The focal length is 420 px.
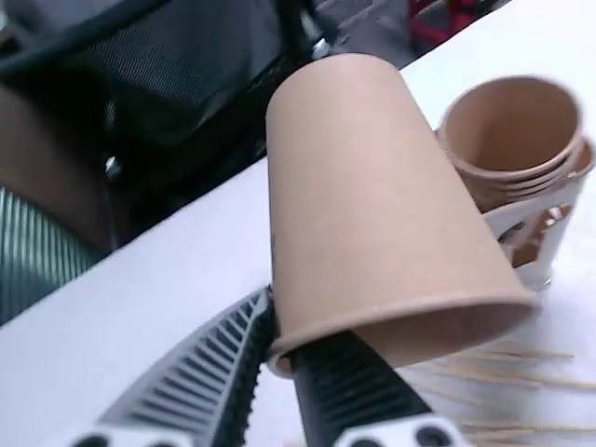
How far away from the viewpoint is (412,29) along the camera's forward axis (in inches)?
61.06

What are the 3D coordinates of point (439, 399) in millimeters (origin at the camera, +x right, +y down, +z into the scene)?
(113, 142, 341)

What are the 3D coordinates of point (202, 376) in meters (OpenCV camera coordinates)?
(-0.021, 0.033, 0.093)

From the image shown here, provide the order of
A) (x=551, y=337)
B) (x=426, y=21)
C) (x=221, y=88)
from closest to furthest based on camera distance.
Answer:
1. (x=551, y=337)
2. (x=221, y=88)
3. (x=426, y=21)

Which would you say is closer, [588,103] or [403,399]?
[403,399]

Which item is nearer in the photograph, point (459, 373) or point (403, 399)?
point (403, 399)

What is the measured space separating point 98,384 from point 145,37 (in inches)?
20.30

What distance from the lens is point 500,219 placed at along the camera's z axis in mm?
251

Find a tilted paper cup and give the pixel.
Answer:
[372, 206]

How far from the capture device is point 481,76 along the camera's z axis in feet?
1.661

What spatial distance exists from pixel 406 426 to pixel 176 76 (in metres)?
0.779

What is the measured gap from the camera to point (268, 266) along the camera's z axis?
0.476 metres

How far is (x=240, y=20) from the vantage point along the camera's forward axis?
718mm

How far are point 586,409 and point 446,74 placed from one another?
1.292 ft

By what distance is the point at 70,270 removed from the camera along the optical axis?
3.478 feet

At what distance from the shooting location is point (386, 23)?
1758 mm

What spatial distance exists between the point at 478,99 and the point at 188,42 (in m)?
0.590

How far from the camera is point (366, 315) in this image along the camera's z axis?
3.75 inches
